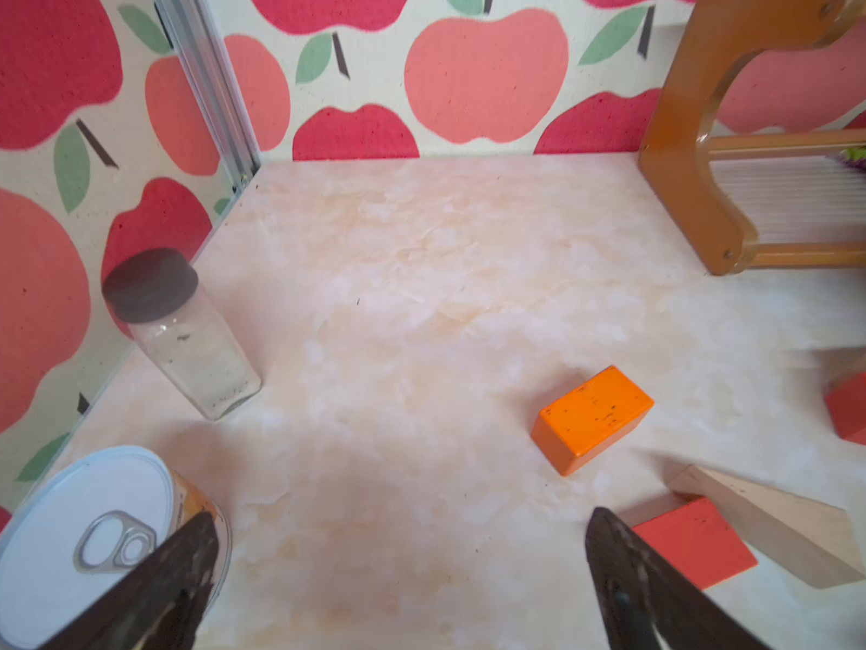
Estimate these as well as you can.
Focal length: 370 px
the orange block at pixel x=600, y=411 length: 6.4 cm
